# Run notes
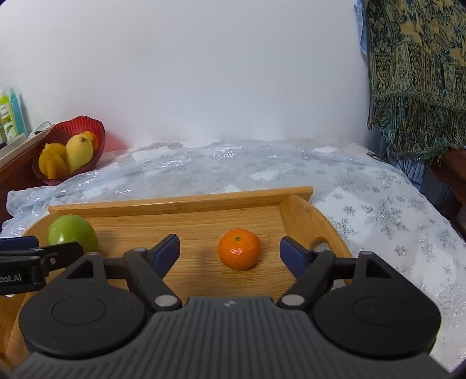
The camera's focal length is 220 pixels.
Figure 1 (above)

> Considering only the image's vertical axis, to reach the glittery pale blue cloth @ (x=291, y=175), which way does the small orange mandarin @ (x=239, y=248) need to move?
up
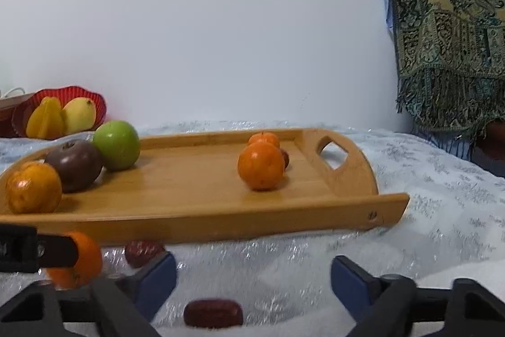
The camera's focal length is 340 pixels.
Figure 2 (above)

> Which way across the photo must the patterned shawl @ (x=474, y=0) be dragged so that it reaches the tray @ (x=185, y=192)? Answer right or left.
left
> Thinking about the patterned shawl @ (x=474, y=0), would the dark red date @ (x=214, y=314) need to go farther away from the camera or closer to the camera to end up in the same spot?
farther
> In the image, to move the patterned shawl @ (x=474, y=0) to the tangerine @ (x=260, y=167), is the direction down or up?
down
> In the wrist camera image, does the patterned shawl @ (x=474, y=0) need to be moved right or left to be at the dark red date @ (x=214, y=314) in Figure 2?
left
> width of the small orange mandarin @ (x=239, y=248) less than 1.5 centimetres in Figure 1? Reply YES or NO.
NO
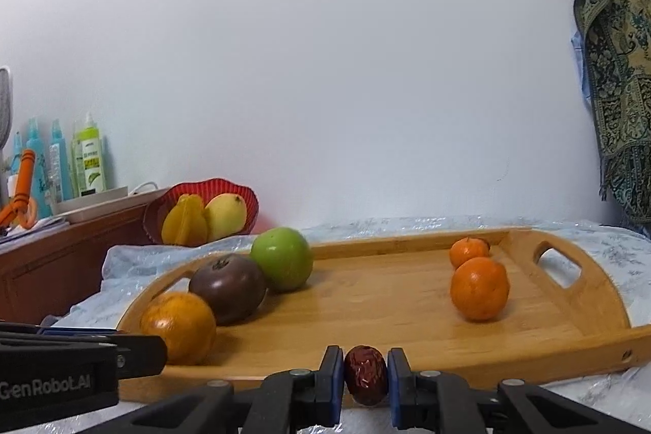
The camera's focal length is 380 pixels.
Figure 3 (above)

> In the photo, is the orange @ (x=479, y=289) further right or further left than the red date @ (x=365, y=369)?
right
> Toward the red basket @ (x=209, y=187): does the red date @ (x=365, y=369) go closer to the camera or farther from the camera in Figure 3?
farther
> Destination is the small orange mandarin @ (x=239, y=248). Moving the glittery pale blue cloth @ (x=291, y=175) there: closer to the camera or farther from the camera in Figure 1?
closer
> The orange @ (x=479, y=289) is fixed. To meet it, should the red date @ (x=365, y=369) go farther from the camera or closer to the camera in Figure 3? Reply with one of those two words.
farther
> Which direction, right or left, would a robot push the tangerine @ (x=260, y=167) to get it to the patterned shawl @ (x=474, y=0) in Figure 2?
right
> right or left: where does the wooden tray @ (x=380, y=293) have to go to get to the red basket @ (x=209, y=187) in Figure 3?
left
